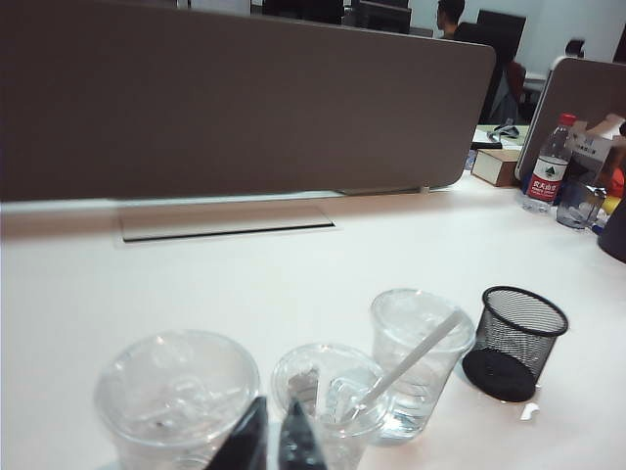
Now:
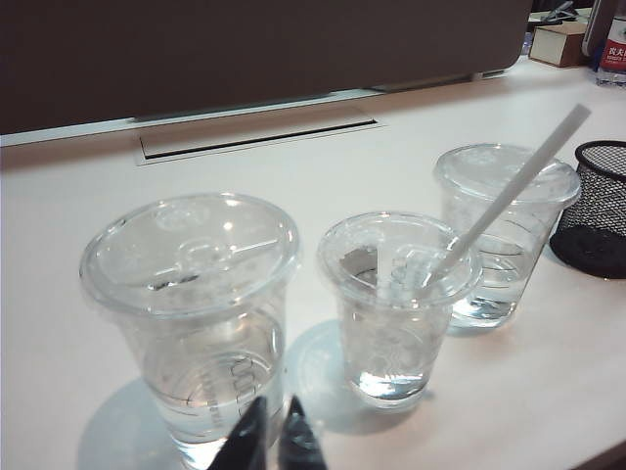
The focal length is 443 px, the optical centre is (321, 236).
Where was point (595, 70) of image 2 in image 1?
[523, 193]
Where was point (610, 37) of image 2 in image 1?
[535, 172]
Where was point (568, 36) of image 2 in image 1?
[504, 163]
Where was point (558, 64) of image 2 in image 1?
[494, 183]
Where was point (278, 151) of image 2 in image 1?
[245, 246]
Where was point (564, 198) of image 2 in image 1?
[462, 347]
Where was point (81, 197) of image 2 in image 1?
[60, 277]
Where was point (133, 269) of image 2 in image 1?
[135, 403]
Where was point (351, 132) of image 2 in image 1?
[311, 233]
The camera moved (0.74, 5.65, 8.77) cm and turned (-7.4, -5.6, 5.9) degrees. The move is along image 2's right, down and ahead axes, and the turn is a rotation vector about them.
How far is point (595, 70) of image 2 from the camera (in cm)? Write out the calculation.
Same point in image 1: (523, 193)
Lens distortion: small
Without the rotation = (523, 193) rotated by (7.4, 5.6, -5.9) degrees = (575, 106)
Shift in y = 106 - 70 = 36 px
Pixels from centre = 106 - 236 = -130 px
Depth = (focal length * move down - pixels from centre * move ahead) / shift = (443 * 5.65 - (-130) * 8.77) / 36 = (2502.95 - (-1140.1)) / 36 = 3643.05 / 36 = 101.2 cm
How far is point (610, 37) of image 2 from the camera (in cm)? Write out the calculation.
Same point in image 1: (535, 172)
Lens distortion: small
Without the rotation = (535, 172) rotated by (7.4, 5.6, -5.9) degrees = (588, 81)
Shift in y = 81 - 37 = 44 px
Pixels from centre = 81 - 236 = -155 px
Depth = (focal length * move down - pixels from centre * move ahead) / shift = (443 * 5.65 - (-155) * 8.77) / 44 = (2502.95 - (-1359.35)) / 44 = 3862.3 / 44 = 87.8 cm
